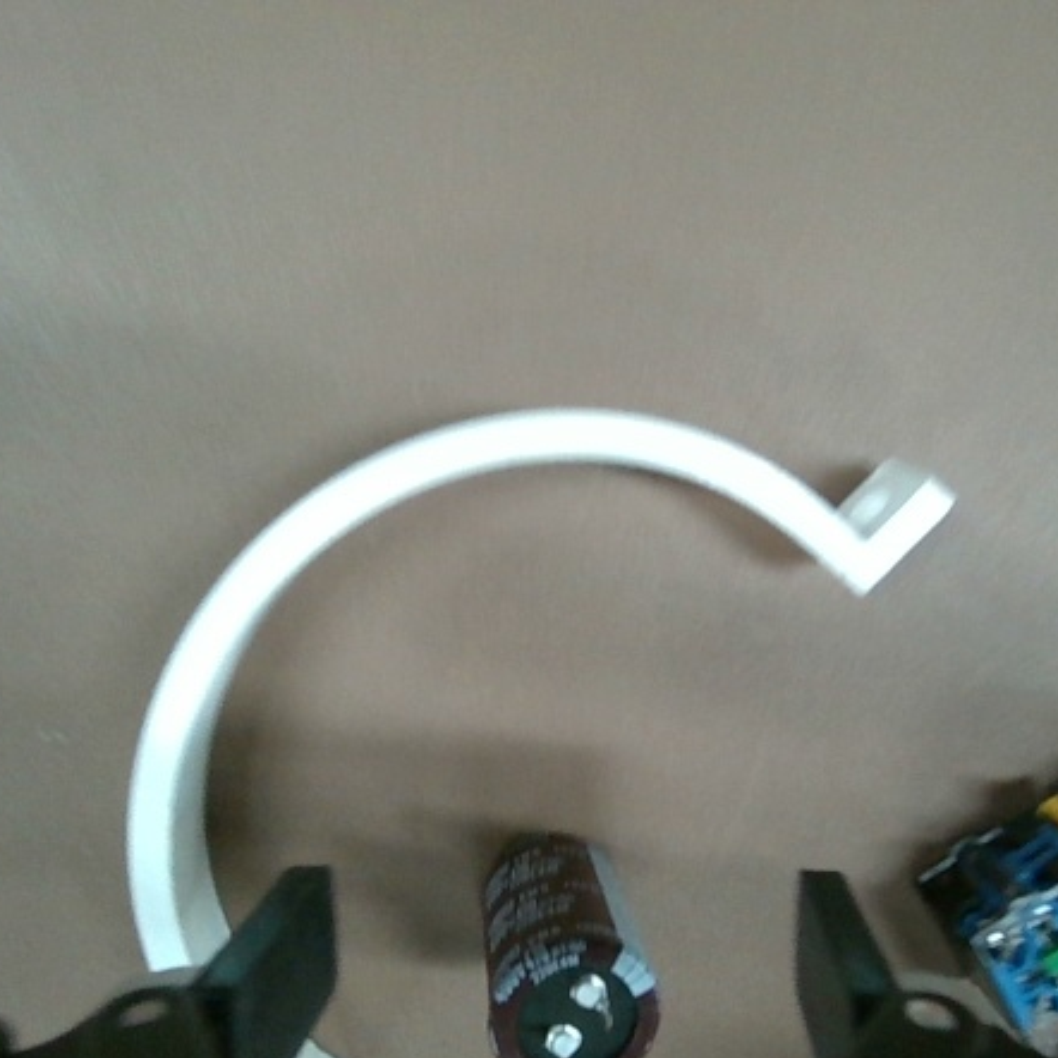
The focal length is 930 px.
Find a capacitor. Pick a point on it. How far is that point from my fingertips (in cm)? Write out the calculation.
Where the fingertips would meet: pixel (564, 935), depth ≈ 16.4 cm
Capacitor: pixel (570, 975), depth ≈ 15.0 cm
Forward = object depth - fingertip depth = 15.0 - 16.4 = -1.4 cm
Right of the fingertips ≈ 0.2 cm
Down from the fingertips ≈ 0.1 cm
Total distance = √(forward² + right² + down²) = √((-1.4)² + 0.2² + 0.1²) = 1.4 cm
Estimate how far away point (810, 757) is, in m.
0.21
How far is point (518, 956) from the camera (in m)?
0.15
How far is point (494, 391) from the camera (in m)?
0.18
